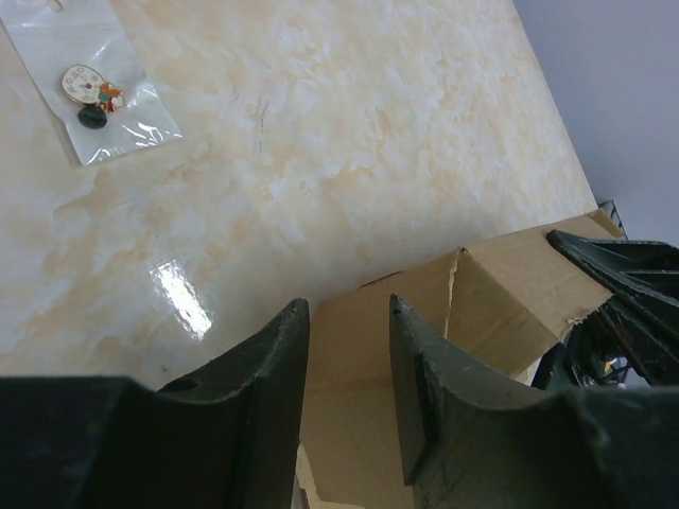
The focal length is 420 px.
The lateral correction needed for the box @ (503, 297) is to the right.
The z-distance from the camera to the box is fifteen centimetres.
